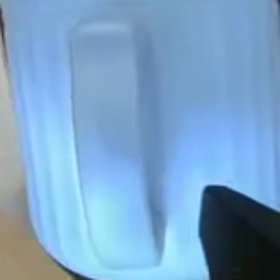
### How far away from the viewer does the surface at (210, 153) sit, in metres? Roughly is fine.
0.14 metres

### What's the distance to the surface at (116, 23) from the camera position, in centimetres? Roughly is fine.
13 centimetres

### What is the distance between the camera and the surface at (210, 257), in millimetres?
108 millimetres

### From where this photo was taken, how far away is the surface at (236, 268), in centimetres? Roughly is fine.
10 centimetres

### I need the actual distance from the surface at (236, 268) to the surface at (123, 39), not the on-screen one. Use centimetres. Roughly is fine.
6 centimetres

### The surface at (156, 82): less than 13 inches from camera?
Yes

